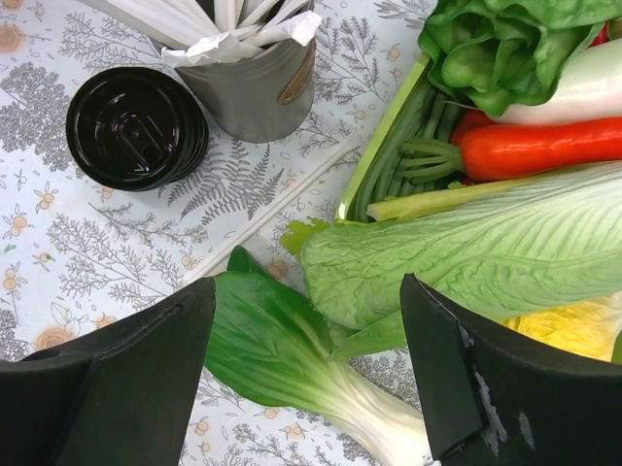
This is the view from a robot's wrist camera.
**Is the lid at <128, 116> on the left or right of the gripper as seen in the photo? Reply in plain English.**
The lid at <128, 116> lies to the gripper's left.

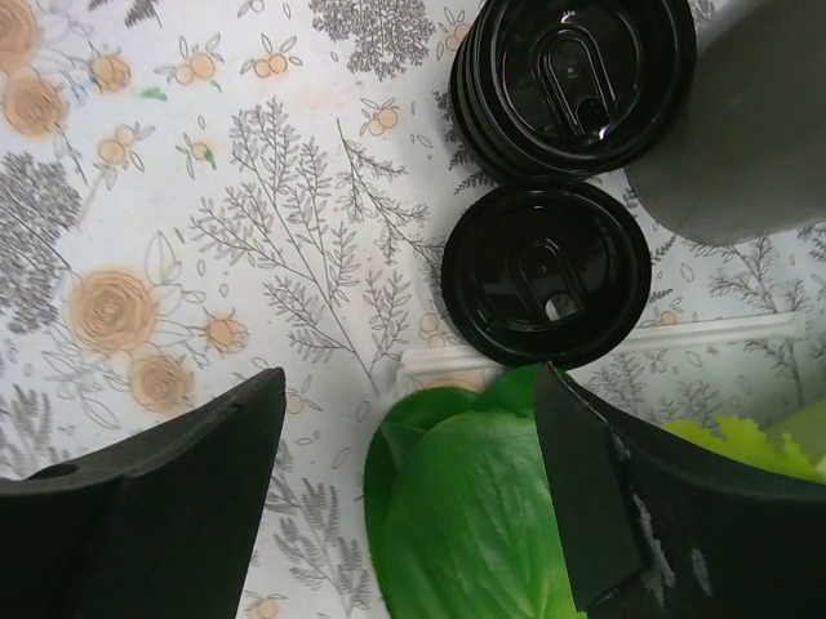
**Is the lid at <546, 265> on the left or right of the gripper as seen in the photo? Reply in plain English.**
The lid at <546, 265> lies to the gripper's right.

